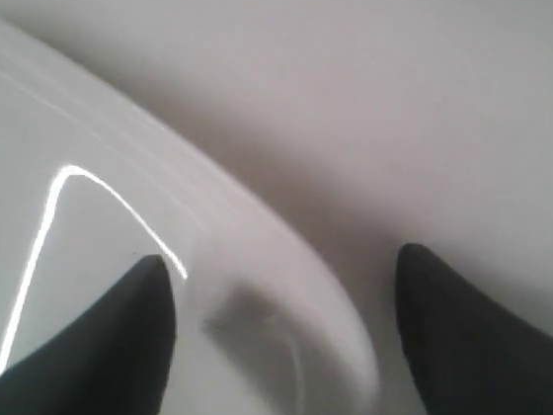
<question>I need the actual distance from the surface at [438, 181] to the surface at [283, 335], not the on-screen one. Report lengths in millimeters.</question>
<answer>The estimated distance from the surface at [283, 335] to the surface at [438, 181] is 54 millimetres.</answer>
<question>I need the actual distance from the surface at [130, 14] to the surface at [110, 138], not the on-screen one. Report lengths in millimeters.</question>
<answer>The estimated distance from the surface at [110, 138] to the surface at [130, 14] is 39 millimetres.</answer>
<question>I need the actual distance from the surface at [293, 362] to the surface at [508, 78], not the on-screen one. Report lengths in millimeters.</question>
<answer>The estimated distance from the surface at [508, 78] to the surface at [293, 362] is 88 millimetres.</answer>
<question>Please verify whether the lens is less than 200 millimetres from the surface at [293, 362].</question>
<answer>Yes.</answer>
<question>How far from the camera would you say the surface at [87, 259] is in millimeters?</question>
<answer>The distance from the camera to the surface at [87, 259] is 131 millimetres.</answer>
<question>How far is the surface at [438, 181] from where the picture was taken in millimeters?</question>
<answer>Measured from the camera, the surface at [438, 181] is 123 millimetres away.</answer>
